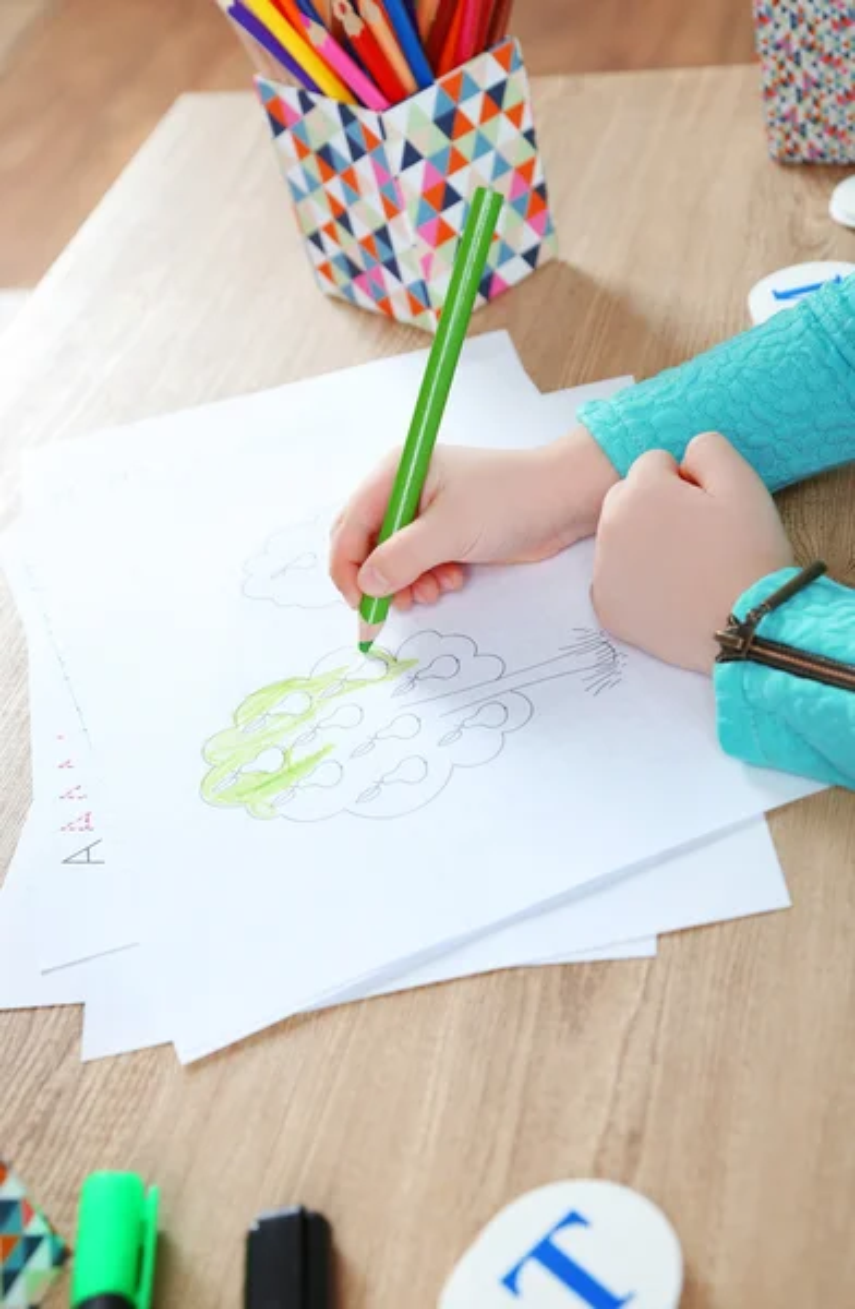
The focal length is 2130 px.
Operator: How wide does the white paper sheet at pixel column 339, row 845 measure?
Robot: 8.7 inches
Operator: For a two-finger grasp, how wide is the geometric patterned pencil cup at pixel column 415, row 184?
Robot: 3.7 inches
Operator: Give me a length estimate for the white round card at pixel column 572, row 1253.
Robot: 2.2 inches
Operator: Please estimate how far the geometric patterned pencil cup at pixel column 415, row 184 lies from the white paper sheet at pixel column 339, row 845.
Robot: 10.8 inches
